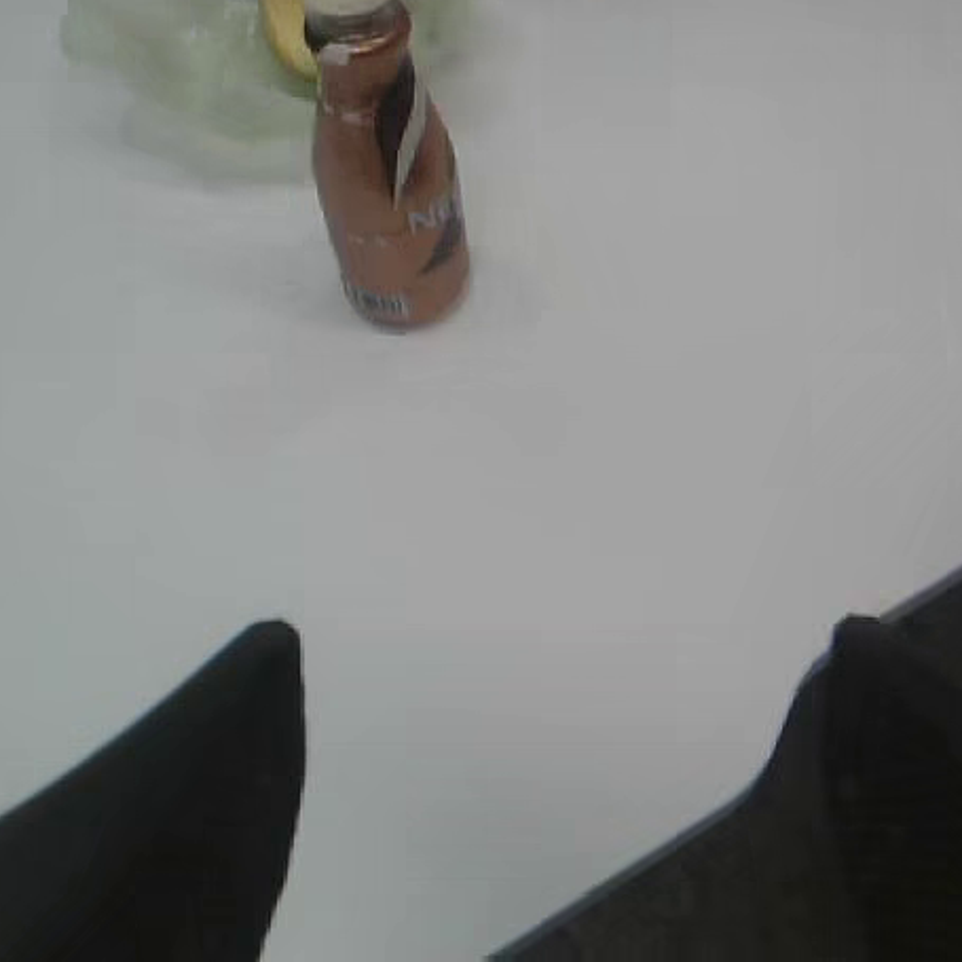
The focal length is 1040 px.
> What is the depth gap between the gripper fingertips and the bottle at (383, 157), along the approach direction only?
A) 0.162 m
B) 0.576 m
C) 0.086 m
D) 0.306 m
D) 0.306 m
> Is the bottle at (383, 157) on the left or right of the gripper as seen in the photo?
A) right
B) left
B) left
